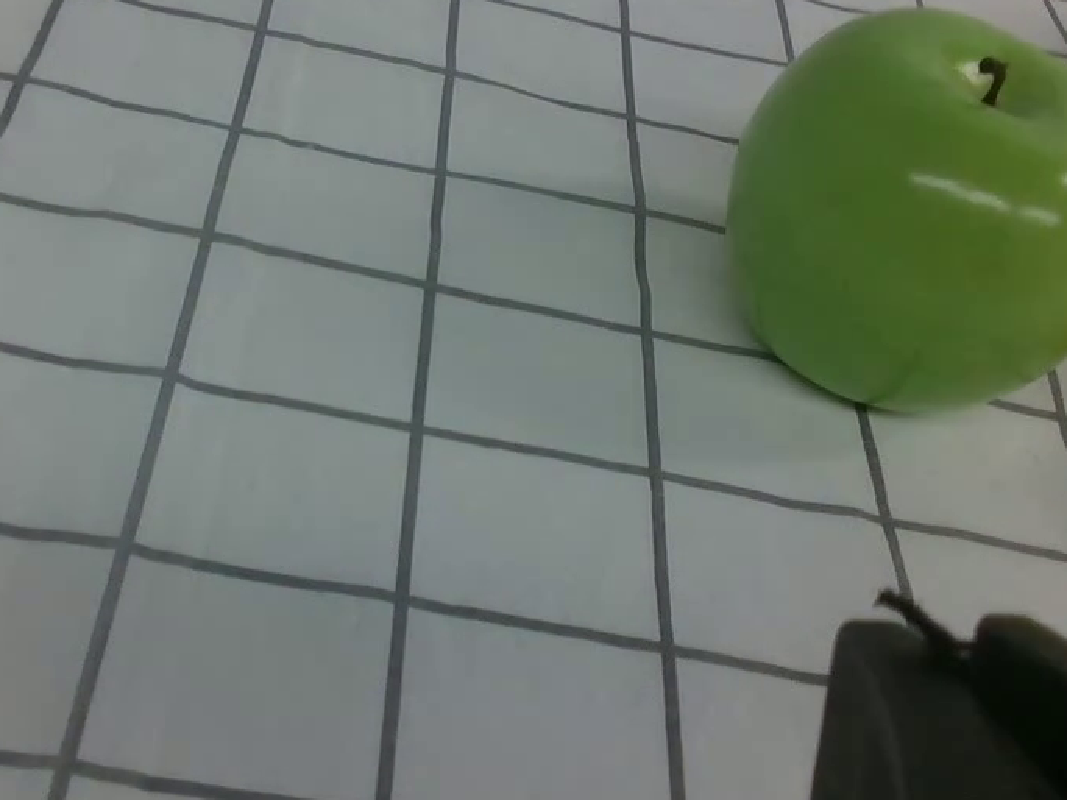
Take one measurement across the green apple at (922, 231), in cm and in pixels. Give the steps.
Actual size ≈ 7.8 cm
Opposite edges: (841, 394), (1018, 39)
Size in the image = √((1018 - 841)² + (394 - 39)²) = 397 px
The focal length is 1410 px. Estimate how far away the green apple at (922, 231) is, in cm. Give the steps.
Distance from the camera = focal length × actual size / size in the image = 1410 × 7.8 / 397 = 27.7 cm
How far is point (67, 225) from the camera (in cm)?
29.0
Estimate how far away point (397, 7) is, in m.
0.371
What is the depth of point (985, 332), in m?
0.270
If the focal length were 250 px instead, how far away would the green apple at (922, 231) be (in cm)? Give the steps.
Distance from the camera = focal length × actual size / size in the image = 250 × 7.8 / 397 = 4.9 cm
